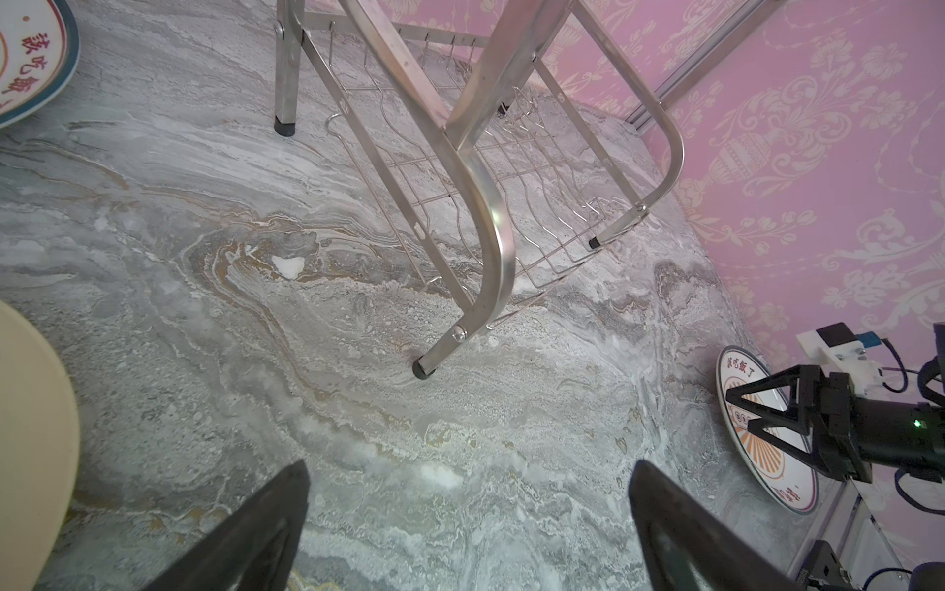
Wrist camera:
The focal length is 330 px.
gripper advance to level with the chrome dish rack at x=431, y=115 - 0.11 metres.
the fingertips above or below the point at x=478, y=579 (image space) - Above.
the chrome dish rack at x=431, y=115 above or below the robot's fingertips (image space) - Above.
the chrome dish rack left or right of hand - Left.
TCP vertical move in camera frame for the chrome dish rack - Up.
